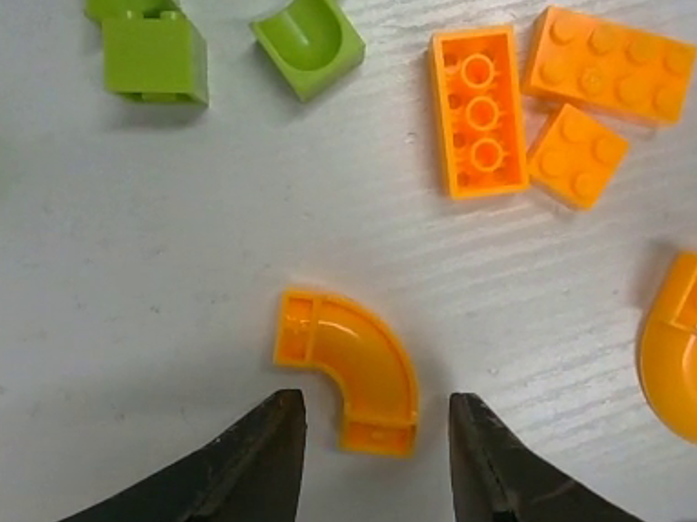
Input: How far left/right must the TCP travel to sit in line with the orange elbow brick?
Output: 8 millimeters to the left.
Input: Tell me how much farther the gripper must advance to line up with the orange elbow brick.
Output: Approx. 9 millimeters.
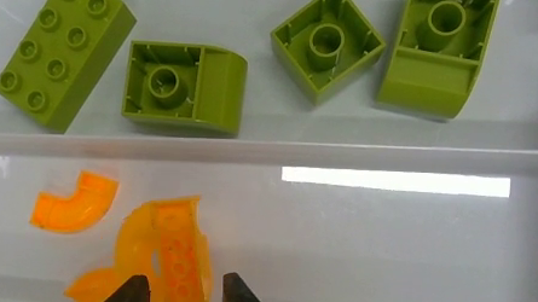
Input: How far left/right must the TCP travel to sit in line with the orange legos?
Output: 52 millimeters to the left.
Input: Tell me how much farther the gripper must advance to line up with the orange legos.
Output: Approx. 67 millimeters.
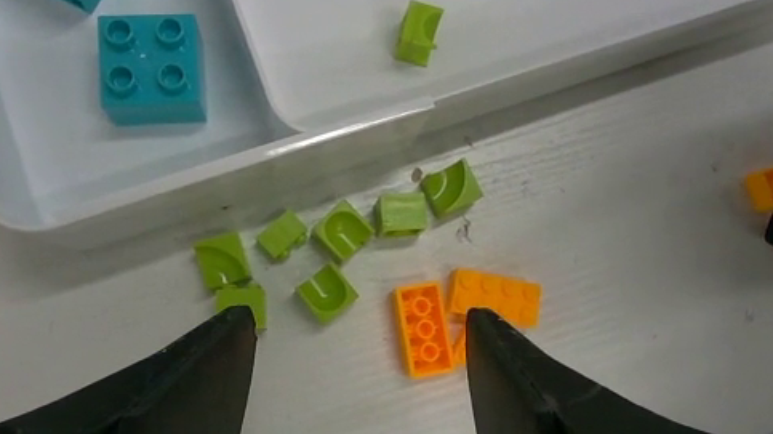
Input: How far left/right must the TCP travel to sit in line with the tray near x=357, y=120?
Output: 4 millimeters to the left.
Input: Tell me how much farther the gripper must advance to line up with the tray near x=357, y=120.
Output: Approx. 68 millimeters.
